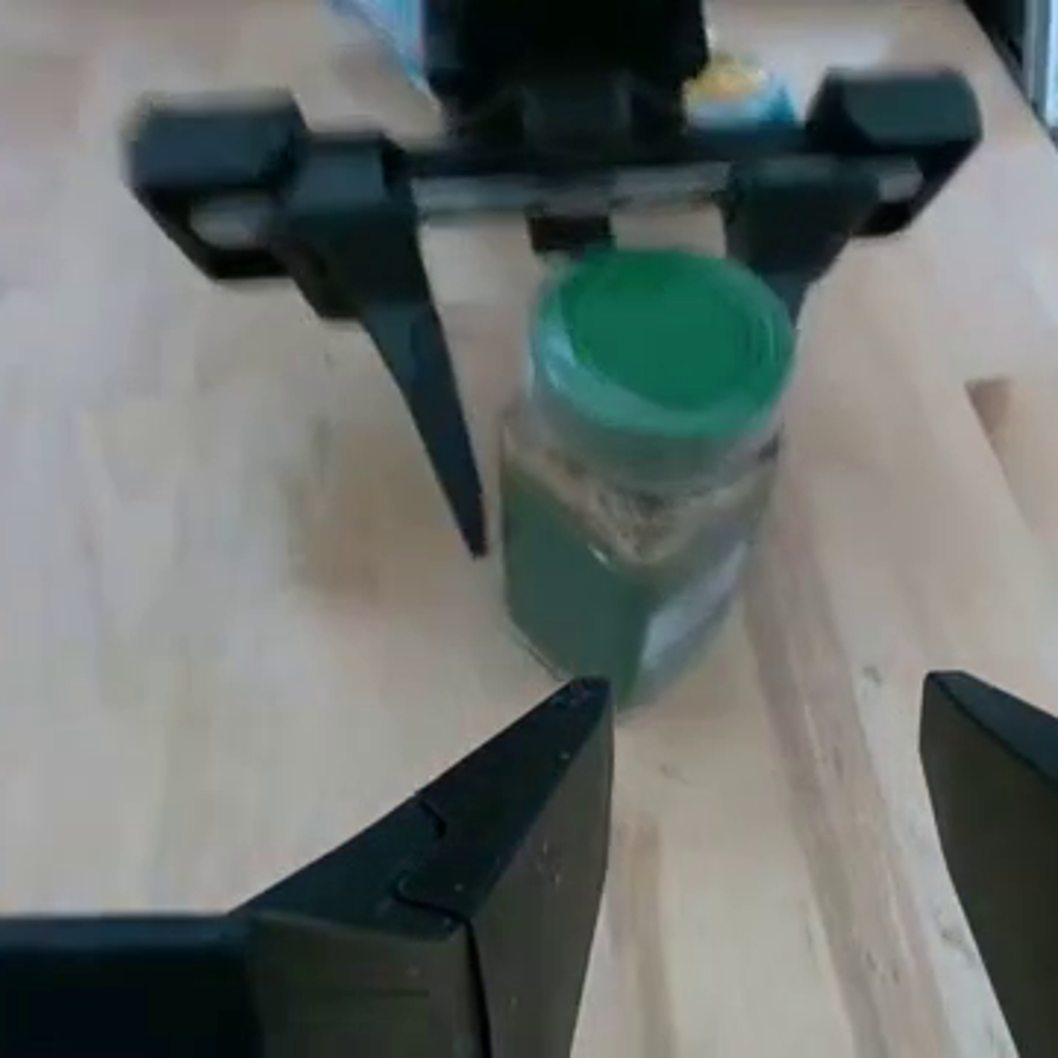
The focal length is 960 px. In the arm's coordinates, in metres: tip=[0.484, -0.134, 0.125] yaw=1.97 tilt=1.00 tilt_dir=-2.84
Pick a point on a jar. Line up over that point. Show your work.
Jar: pixel (650, 468)
Spot straight below the gripper: (638, 960)
Error right in the image ≈ -0.012 m
Error up in the image ≈ 0.049 m
Image right, in the arm's axes = (cos(yaw), sin(yaw)) = (cos(1.97), sin(1.97)) = (-0.389, 0.921)
Image up, in the arm's axes = (-sin(yaw), cos(yaw)) = (-0.921, -0.389)
Move = error right × image right + error up × image up = -0.012 × (-0.389, 0.921) + 0.049 × (-0.921, -0.389) = (-0.040, -0.030) m
New position = tip + move = (0.484, -0.134) + (-0.040, -0.030) = (0.444, -0.164) m
Length of the move = √((-0.040)² + (-0.030)²) = 0.050 m
Already lined up (within 0.02 m)? 0.050 ≥ 0.02, so no
